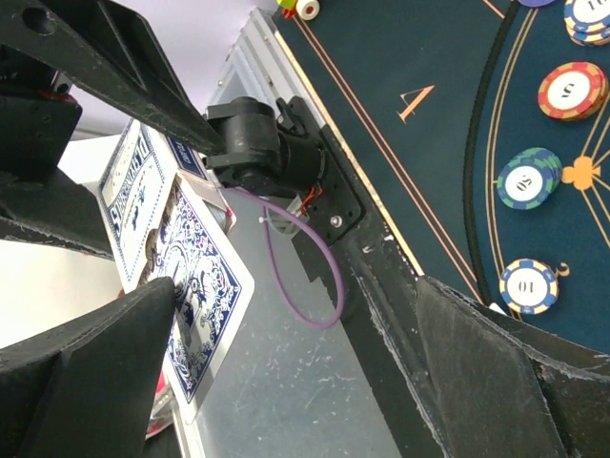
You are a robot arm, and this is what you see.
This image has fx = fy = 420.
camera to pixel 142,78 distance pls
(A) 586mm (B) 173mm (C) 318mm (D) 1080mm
B
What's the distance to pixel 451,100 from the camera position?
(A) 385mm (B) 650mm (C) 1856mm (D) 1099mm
A
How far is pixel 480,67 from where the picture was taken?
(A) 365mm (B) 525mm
A
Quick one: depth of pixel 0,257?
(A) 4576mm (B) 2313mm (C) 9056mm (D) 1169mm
B
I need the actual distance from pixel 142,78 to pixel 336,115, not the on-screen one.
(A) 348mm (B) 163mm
A
